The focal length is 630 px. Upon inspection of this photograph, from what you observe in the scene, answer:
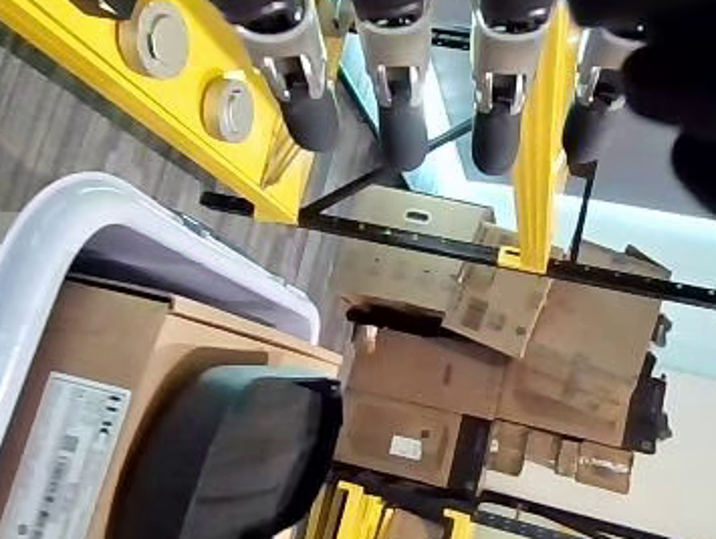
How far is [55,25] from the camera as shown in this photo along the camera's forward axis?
672 millimetres

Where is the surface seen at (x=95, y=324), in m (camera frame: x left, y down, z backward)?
(0.155, 0.034, -0.400)

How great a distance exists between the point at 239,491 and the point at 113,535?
9.5 centimetres

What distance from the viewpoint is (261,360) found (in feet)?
1.637

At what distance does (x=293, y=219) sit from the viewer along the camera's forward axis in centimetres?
113.4

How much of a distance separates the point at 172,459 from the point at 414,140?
276 mm

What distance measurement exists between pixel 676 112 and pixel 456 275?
165.4 cm

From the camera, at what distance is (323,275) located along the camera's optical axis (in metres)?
1.873

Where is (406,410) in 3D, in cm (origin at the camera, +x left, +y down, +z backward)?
(-16.3, 47.3, -206.7)

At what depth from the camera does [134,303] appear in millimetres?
401

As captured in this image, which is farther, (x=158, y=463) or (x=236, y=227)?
(x=236, y=227)

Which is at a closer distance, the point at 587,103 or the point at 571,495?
the point at 587,103

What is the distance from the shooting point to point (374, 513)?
1.970 metres

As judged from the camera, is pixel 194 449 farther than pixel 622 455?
No

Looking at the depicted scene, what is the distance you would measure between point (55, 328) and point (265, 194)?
675 millimetres

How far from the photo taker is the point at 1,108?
0.892m

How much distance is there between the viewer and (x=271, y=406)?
475mm

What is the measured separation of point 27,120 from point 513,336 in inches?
45.78

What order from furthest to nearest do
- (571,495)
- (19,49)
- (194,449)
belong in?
(571,495)
(19,49)
(194,449)

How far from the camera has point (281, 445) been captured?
0.504 metres

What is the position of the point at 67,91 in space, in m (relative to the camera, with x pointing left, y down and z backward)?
(0.412, -0.253, -0.980)

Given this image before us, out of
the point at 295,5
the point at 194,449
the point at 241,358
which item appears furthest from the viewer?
the point at 241,358

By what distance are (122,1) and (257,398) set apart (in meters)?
0.458
